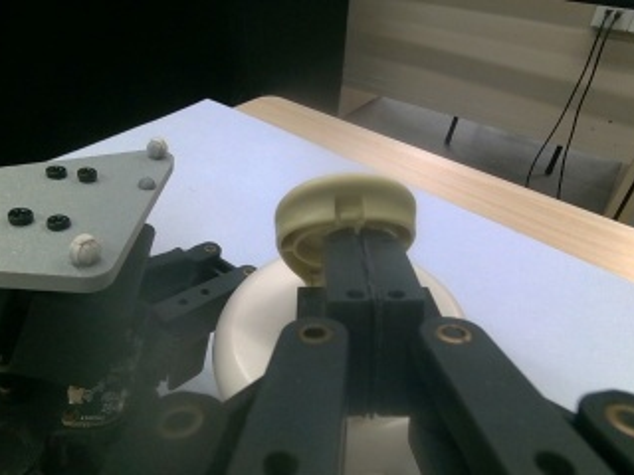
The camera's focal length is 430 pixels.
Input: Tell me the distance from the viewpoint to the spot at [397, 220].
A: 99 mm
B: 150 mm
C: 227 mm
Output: A: 99 mm
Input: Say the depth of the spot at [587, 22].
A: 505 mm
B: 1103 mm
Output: B: 1103 mm
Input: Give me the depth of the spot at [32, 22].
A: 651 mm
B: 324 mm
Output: A: 651 mm
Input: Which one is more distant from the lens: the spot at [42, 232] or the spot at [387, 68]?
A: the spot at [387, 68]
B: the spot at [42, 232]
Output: A: the spot at [387, 68]
